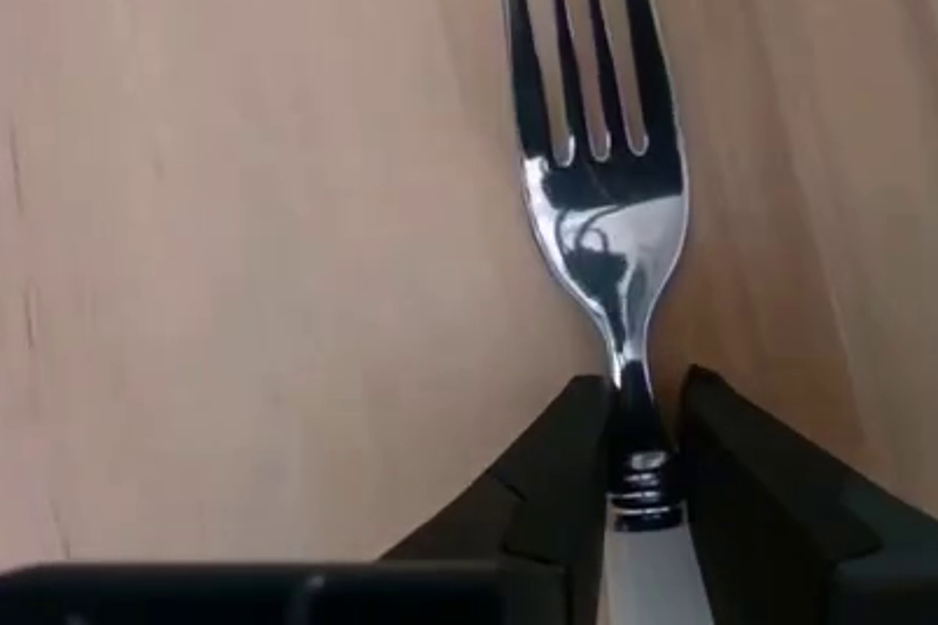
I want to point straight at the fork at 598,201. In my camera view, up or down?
up

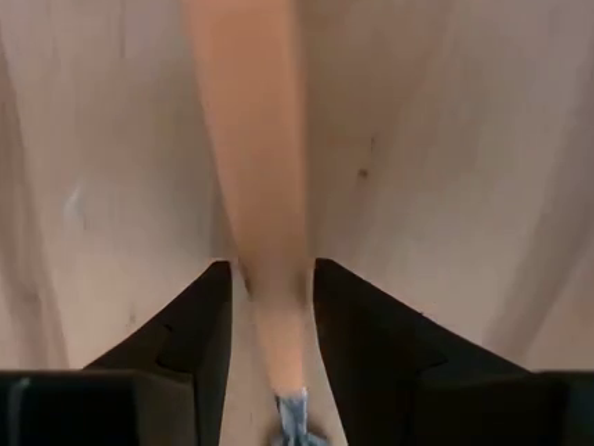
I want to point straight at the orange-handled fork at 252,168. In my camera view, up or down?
up

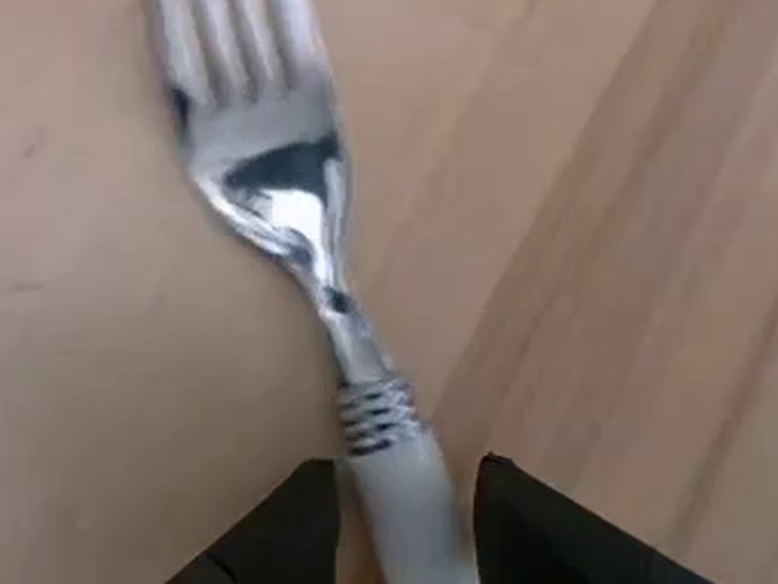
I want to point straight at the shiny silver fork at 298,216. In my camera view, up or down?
up

